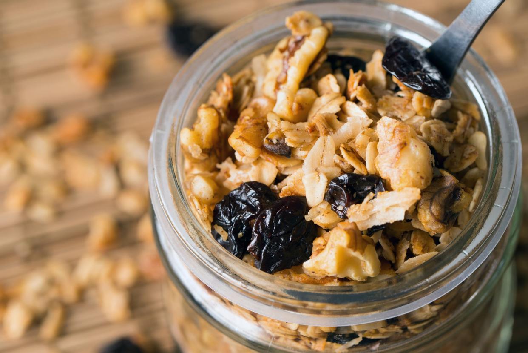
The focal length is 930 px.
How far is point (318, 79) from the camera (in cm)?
24.4
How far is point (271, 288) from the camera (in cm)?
21.2
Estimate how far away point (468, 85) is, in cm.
25.1
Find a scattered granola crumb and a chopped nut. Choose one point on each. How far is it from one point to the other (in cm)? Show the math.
Scattered granola crumb: pixel (102, 232), depth ≈ 32.9 cm
Chopped nut: pixel (297, 67), depth ≈ 23.4 cm
Gap in the image plane ≈ 8.1 cm
Depth gap = 32.9 - 23.4 = 9.5 cm
Distance = √(gap in the image plane² + depth gap²) = √(8.1² + 9.5²) = 12.5 cm
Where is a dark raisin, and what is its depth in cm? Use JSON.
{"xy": [282, 235], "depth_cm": 21.4}
